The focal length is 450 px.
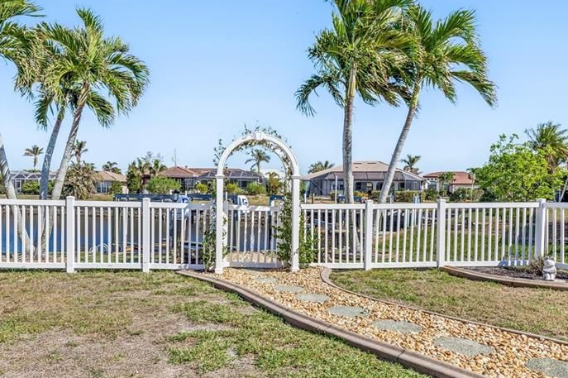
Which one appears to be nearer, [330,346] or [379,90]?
[330,346]

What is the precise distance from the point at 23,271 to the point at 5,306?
98.4 inches

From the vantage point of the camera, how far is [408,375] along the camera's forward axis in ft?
10.2

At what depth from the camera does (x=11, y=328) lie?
402cm

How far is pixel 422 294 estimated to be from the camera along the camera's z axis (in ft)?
19.4

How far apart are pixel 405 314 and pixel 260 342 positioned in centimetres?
178

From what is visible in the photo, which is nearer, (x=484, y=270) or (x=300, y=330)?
(x=300, y=330)

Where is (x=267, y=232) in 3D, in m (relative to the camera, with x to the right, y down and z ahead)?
(-0.29, 0.77, 7.73)

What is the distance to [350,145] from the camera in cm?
918

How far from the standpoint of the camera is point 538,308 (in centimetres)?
527

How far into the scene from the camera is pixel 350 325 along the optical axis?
4.28m

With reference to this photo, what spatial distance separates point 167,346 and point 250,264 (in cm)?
406

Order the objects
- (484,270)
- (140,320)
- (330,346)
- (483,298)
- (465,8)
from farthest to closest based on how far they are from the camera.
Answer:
(465,8), (484,270), (483,298), (140,320), (330,346)

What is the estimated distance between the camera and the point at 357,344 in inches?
146

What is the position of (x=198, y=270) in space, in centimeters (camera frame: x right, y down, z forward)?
(-145, 137, 739)

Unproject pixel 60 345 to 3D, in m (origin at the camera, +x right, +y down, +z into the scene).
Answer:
(-1.89, 1.33, 3.63)

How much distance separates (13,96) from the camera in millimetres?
8768

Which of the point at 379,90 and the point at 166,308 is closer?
the point at 166,308

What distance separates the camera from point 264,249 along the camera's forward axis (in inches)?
311

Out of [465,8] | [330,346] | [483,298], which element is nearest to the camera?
[330,346]

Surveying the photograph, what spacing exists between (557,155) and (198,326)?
1338 inches

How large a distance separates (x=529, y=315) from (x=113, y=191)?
4421cm

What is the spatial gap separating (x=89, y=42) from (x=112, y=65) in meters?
0.61
